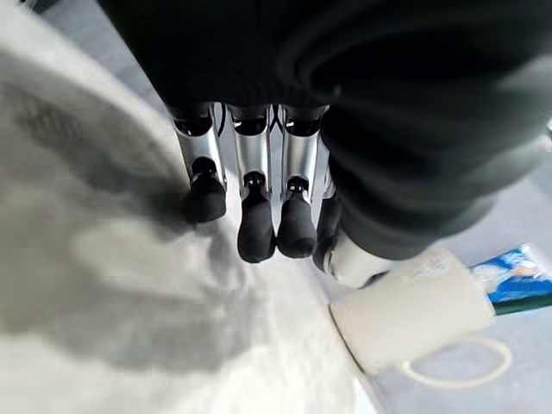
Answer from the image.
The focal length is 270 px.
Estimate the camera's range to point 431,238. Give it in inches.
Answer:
2.7 in.
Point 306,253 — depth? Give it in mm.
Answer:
107 mm.
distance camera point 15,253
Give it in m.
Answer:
0.041 m.
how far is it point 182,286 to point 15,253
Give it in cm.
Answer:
3.7 cm.
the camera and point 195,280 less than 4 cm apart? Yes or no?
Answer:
No.
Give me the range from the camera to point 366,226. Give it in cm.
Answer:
7.2 cm.
